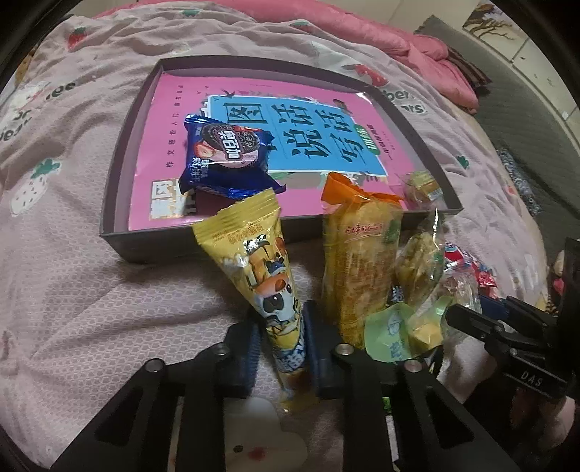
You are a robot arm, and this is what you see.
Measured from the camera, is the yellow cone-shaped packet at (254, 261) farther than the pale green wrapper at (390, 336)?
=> no
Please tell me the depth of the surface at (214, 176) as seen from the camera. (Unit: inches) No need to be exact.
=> 5in
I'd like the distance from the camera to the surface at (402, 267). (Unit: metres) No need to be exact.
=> 0.14m
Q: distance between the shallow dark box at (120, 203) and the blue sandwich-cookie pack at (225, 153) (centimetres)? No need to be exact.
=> 7cm
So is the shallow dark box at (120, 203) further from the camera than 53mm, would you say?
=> yes
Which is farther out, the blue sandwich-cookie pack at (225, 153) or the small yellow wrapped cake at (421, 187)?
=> the small yellow wrapped cake
